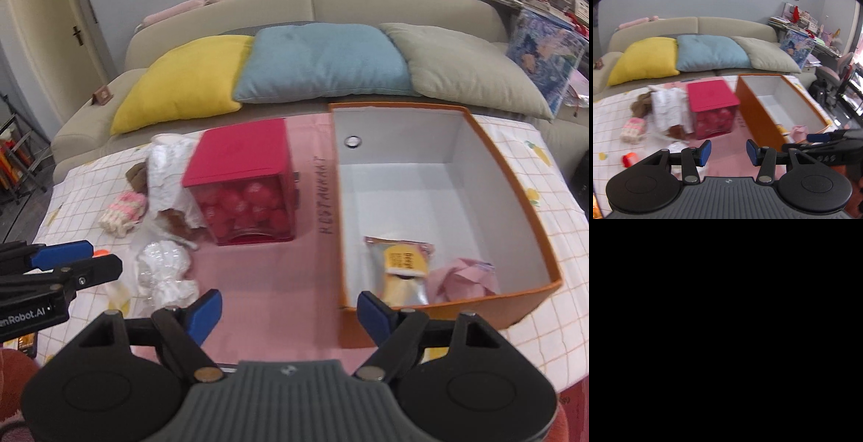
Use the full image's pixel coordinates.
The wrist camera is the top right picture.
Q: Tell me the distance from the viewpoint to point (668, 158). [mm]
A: 84 mm
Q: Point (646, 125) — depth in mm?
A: 350 mm
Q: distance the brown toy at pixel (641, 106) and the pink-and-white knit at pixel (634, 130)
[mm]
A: 91 mm
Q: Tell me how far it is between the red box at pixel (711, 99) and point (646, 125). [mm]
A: 245 mm
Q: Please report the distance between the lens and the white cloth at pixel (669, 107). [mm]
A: 303 mm
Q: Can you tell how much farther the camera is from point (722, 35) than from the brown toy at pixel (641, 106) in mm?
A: 757 mm
